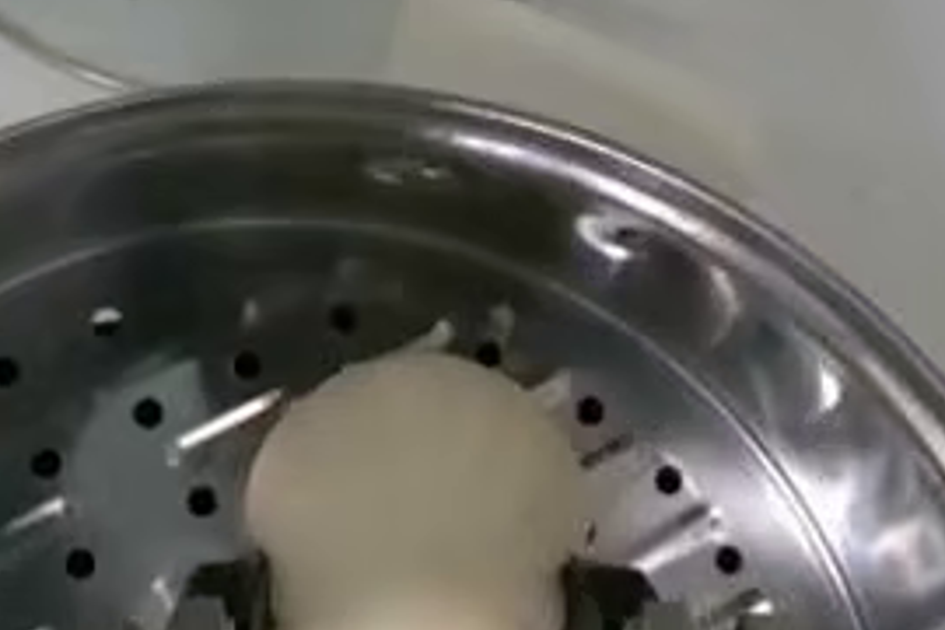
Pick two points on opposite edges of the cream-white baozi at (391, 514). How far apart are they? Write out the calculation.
Physical span ≈ 7.1 cm
Edge pixels: (243, 514), (596, 514)
Span in pixels = 596 − 243 = 353 px
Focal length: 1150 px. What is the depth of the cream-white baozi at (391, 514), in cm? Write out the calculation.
Distance from the camera = focal length × physical span / span in pixels = 1150 × 7.1 / 353 = 23.1 cm
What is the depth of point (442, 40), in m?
0.431
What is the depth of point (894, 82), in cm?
45.8
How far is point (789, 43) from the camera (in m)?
0.454
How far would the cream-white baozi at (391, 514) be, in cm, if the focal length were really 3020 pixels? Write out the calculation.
Distance from the camera = focal length × physical span / span in pixels = 3020 × 7.1 / 353 = 60.7 cm
